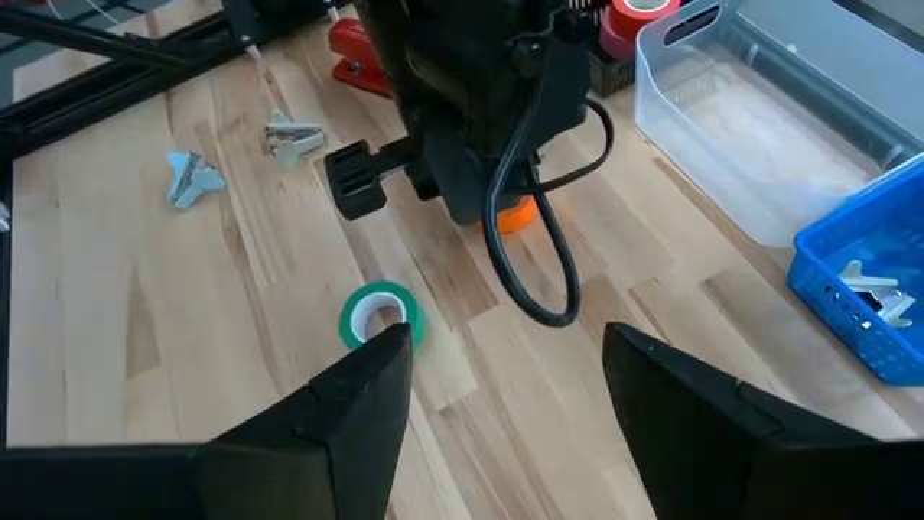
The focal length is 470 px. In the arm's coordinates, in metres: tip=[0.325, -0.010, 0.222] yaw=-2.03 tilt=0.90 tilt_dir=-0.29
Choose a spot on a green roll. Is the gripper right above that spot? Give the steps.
Green roll: pixel (380, 295)
Spot straight below the gripper: (561, 461)
Offset right in the image ~ -0.126 m
Offset up in the image ~ 0.118 m
Image right, in the arm's axes = (cos(yaw), sin(yaw)) = (cos(-2.03), sin(-2.03)) = (-0.443, -0.896)
Image up, in the arm's axes = (-sin(yaw), cos(yaw)) = (0.896, -0.443)
Move = offset right * image right + offset up * image up = -0.126 * (-0.443, -0.896) + 0.118 * (0.896, -0.443) = (0.162, 0.061) m
Target = tip + move = (0.325, -0.010) + (0.162, 0.061) = (0.487, 0.051) m
Length of the move = sqrt(0.162**2 + 0.061**2) = 0.173 m
Lined up (within 0.02 m)? 0.173 >= 0.02, so no
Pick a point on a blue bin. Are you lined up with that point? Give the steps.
Blue bin: pixel (871, 231)
Spot straight below the gripper: (561, 461)
Offset right in the image ~ 0.242 m
Offset up in the image ~ 0.151 m
Image right, in the arm's axes = (cos(yaw), sin(yaw)) = (cos(-2.03), sin(-2.03)) = (-0.443, -0.896)
Image up, in the arm's axes = (-sin(yaw), cos(yaw)) = (0.896, -0.443)
Move = offset right * image right + offset up * image up = 0.242 * (-0.443, -0.896) + 0.151 * (0.896, -0.443) = (0.028, -0.284) m
Target = tip + move = (0.325, -0.010) + (0.028, -0.284) = (0.353, -0.294) m
Length of the move = sqrt(0.028**2 + (-0.284)**2) = 0.285 m
Lined up (within 0.02 m)? 0.285 >= 0.02, so no
